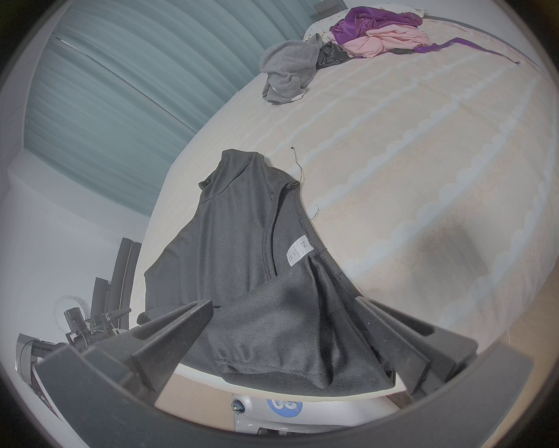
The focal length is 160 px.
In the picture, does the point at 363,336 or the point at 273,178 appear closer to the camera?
the point at 363,336

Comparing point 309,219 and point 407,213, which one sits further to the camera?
point 309,219

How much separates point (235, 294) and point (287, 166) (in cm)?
19.5

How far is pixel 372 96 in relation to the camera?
18.2cm

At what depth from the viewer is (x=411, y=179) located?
119 millimetres

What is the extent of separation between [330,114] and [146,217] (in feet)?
9.369

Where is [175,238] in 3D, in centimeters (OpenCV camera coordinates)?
(-28.2, 3.8, 37.4)

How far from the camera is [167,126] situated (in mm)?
1180

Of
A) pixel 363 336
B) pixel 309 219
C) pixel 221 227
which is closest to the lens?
pixel 363 336

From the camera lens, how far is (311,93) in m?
0.284

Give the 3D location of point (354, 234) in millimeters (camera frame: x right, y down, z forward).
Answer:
(70, 10, 137)

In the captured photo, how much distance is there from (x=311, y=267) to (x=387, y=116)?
8.51 inches

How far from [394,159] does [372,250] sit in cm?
10.2

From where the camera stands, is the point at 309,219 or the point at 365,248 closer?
the point at 365,248

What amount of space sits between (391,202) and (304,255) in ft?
0.321

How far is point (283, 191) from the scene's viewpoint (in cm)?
20.4

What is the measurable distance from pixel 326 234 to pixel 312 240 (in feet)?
0.051

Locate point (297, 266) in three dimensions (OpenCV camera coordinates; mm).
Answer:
(17, 40, 146)

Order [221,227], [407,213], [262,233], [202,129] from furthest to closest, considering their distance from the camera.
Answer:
[202,129] → [221,227] → [262,233] → [407,213]

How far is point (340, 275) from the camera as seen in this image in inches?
4.96

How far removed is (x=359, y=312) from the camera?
0.083 meters

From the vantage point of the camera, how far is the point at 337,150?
185 mm

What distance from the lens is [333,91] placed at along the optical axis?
24.3cm
